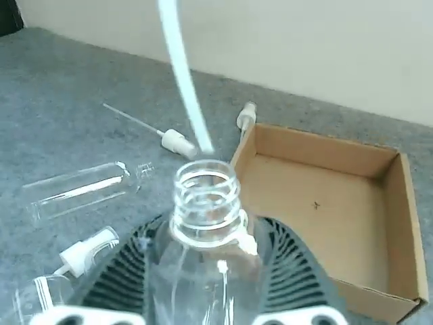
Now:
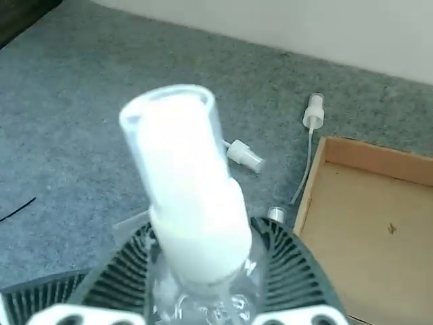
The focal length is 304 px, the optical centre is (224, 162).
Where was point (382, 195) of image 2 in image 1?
[306, 179]
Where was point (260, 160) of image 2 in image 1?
[193, 147]
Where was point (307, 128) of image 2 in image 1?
[240, 128]
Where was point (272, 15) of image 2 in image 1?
[214, 45]
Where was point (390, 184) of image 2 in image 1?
[314, 171]
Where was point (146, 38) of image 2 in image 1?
[97, 60]
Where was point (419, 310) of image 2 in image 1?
[344, 274]
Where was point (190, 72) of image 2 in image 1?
[136, 85]
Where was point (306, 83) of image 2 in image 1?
[242, 99]
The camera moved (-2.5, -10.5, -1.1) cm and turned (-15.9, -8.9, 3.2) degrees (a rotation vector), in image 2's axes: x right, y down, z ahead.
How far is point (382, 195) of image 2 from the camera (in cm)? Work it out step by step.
Match in image 1: (306, 179)
Lens distortion: small
Without the rotation = (306, 179) rotated by (15.9, 8.9, -3.2) degrees = (361, 85)
Parallax in y = 85 - 195 = -110 px
Pixels from centre = 85 - 162 = -77 px
Depth = (focal length × move down - pixels from centre × move ahead) / parallax = (304 × (-10.5) - (-77) × (-1.1)) / (-110) = (-3192 - 84.7) / (-110) = -3276.7 / (-110) = 29.8 cm
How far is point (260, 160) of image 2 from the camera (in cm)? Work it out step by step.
Match in image 1: (193, 147)
Lens distortion: small
Without the rotation = (193, 147) rotated by (15.9, 8.9, -3.2) degrees = (237, 60)
Parallax in y = 60 - 160 = -100 px
Pixels from centre = 60 - 162 = -102 px
Depth = (focal length × move down - pixels from centre × move ahead) / parallax = (304 × (-10.5) - (-102) × (-1.1)) / (-100) = (-3192 - 112.2) / (-100) = -3304.2 / (-100) = 33.0 cm
